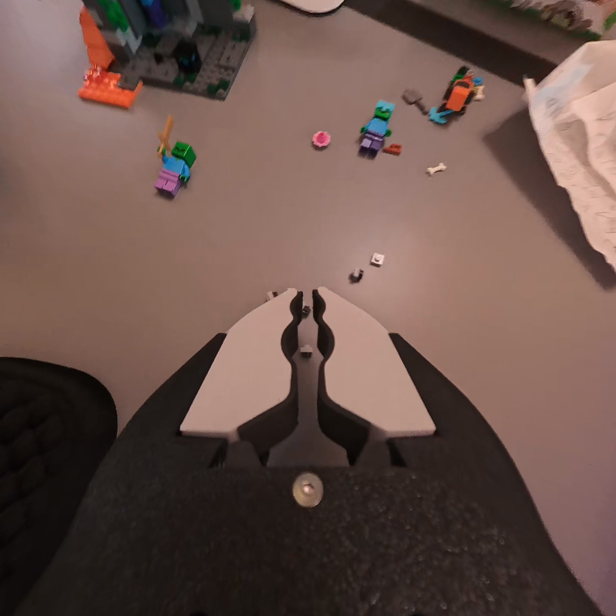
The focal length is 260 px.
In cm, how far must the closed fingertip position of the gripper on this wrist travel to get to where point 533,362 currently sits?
16.7

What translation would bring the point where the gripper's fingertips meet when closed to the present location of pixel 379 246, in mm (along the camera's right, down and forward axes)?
(55, -39, 58)

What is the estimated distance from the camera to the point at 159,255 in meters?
0.198

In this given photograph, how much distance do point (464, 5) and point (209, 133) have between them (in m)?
0.306

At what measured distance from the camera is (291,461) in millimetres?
163

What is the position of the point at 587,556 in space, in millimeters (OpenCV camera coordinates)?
(163, 145, 151)

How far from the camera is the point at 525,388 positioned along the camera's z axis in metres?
0.175

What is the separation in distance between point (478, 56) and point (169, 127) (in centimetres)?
30.1

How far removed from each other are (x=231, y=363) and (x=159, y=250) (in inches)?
6.33

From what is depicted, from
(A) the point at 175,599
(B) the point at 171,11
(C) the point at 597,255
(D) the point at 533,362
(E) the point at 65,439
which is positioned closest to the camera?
(A) the point at 175,599

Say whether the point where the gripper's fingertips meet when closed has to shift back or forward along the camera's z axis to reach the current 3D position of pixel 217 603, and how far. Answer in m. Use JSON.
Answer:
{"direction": "back", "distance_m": 0.107}

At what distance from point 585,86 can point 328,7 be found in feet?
0.818

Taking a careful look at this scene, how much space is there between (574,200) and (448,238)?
0.092 m

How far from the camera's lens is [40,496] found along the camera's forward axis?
13.9 centimetres

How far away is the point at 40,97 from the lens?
238 millimetres

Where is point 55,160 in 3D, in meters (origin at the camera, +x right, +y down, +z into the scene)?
(-0.214, -0.125, 0.220)

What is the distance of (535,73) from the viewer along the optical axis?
0.818 ft

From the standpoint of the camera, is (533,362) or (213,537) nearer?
(213,537)

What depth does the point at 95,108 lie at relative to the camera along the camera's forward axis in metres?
0.235

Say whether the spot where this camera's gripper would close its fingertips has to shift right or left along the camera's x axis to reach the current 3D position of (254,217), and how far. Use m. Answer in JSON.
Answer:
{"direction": "left", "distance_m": 0.043}

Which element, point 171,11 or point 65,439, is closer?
point 65,439

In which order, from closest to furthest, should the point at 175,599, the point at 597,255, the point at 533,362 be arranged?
the point at 175,599 → the point at 533,362 → the point at 597,255

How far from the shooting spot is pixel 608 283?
0.640 feet

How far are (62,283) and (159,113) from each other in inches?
6.73

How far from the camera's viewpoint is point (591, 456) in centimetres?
16.4

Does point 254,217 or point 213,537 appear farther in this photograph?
point 254,217

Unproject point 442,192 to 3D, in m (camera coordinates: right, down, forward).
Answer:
(0.111, -0.095, 0.214)
